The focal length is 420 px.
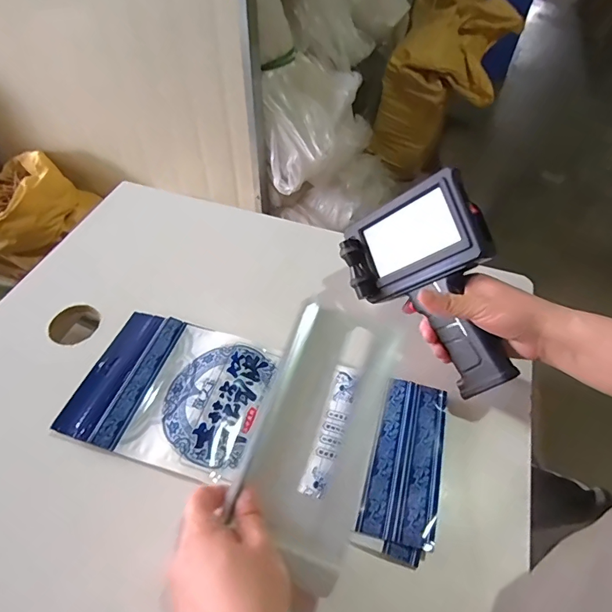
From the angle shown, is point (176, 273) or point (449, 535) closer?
point (449, 535)

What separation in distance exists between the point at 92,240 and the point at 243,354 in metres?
0.282

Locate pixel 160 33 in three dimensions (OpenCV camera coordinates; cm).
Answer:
(-34.7, -65.0, 100.4)

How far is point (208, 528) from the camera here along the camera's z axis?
28.7 centimetres

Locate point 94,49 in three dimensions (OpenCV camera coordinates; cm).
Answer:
(-53.8, -65.4, 106.9)

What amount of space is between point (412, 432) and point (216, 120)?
0.993 m

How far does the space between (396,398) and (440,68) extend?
1437mm

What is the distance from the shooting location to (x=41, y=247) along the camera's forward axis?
50.47 inches

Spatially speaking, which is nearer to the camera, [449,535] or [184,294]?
[449,535]

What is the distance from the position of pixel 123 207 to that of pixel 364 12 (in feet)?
4.206

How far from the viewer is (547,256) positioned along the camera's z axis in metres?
1.604

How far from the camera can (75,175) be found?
1431 millimetres

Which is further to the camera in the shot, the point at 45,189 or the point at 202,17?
the point at 45,189

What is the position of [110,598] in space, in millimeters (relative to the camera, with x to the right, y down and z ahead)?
(-155, 233, 334)

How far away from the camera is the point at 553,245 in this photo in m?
1.594

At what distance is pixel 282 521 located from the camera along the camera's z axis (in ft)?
1.065

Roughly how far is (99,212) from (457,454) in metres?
0.537

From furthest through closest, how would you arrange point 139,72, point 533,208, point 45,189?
1. point 533,208
2. point 45,189
3. point 139,72

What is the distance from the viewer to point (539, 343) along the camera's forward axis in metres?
0.373

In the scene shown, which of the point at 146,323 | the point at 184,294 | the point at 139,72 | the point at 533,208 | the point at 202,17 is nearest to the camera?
the point at 146,323

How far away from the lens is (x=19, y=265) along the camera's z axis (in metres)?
1.311

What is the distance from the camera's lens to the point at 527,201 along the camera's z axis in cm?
169.2

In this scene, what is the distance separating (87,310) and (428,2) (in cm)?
178.2
